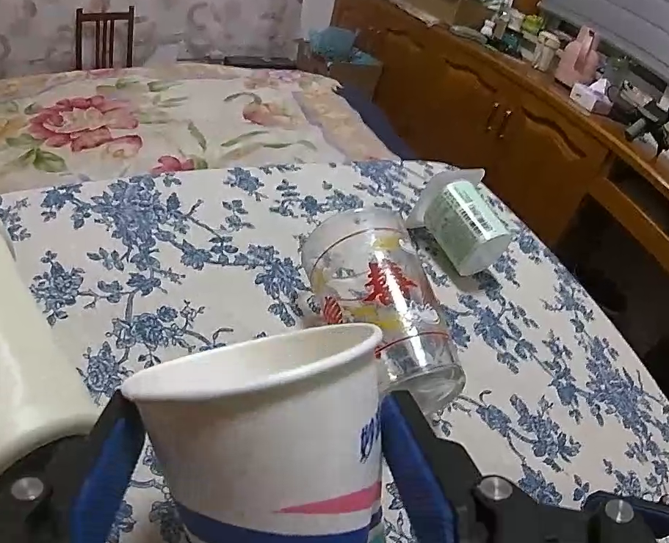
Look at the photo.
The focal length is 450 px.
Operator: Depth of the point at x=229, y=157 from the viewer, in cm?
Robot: Looks like 89.4 cm.
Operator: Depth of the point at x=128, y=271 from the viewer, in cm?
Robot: Looks like 25.2 cm.
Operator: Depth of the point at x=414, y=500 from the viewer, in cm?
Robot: Looks like 8.5 cm.
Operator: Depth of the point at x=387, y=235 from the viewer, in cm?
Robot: Looks like 23.7 cm.
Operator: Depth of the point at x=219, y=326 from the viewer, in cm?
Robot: Looks like 24.1 cm.
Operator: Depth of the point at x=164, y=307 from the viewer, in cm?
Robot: Looks like 23.9 cm.
